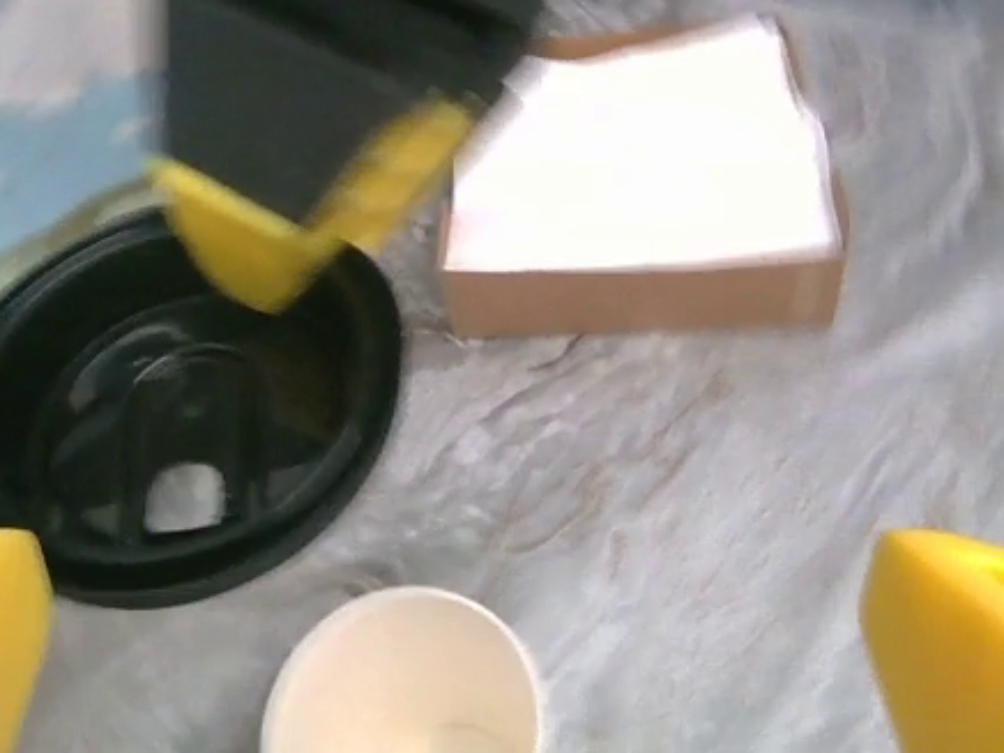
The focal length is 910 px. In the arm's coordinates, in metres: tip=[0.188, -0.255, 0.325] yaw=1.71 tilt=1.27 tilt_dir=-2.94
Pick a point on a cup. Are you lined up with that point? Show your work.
Cup: pixel (401, 703)
Where the gripper would land, going straight down: below the image
Offset right in the image ≈ -0.070 m
Offset up in the image ≈ 0.080 m
Image right, in the arm's axes = (cos(yaw), sin(yaw)) = (cos(1.71), sin(1.71)) = (-0.139, 0.990)
Image up, in the arm's axes = (-sin(yaw), cos(yaw)) = (-0.990, -0.139)
Move = offset right · image right + offset up · image up = -0.070 · (-0.139, 0.990) + 0.080 · (-0.990, -0.139) = (-0.069, -0.080) m
Goal = tip + move = (0.188, -0.255) + (-0.069, -0.080) = (0.119, -0.335) m
Distance to move = √((-0.069)² + (-0.080)²) = 0.106 m
Lined up (within 0.02 m)? 0.106 ≥ 0.02, so no
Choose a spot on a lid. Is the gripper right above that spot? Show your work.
Lid: pixel (171, 404)
Where the gripper would land, going straight down: below the image
Offset right in the image ≈ -0.074 m
Offset up in the image ≈ 0.076 m
Image right, in the arm's axes = (cos(yaw), sin(yaw)) = (cos(1.71), sin(1.71)) = (-0.139, 0.990)
Image up, in the arm's axes = (-sin(yaw), cos(yaw)) = (-0.990, -0.139)
Move = offset right · image right + offset up · image up = -0.074 · (-0.139, 0.990) + 0.076 · (-0.990, -0.139) = (-0.065, -0.084) m
Goal = tip + move = (0.188, -0.255) + (-0.065, -0.084) = (0.123, -0.339) m
Distance to move = √((-0.065)² + (-0.084)²) = 0.106 m
Lined up (within 0.02 m)? 0.106 ≥ 0.02, so no
